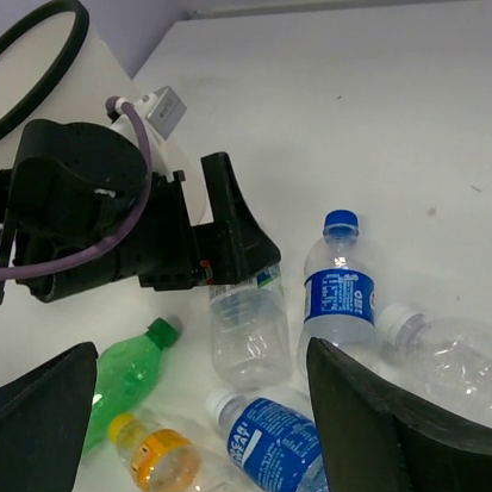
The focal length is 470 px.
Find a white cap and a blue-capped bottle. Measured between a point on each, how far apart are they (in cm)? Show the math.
White cap: at (397, 315), depth ≈ 34.8 cm
Blue-capped bottle: at (338, 282), depth ≈ 37.3 cm
Gap in the image plane ≈ 4.4 cm
Depth gap = 37.3 - 34.8 = 2.5 cm
Total distance = √(gap in the image plane² + depth gap²) = √(4.4² + 2.5²) = 5.1 cm
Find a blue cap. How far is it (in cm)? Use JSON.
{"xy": [338, 217], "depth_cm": 42.0}
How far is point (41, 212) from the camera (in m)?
0.266
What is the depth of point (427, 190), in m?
0.438
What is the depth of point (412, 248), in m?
0.417
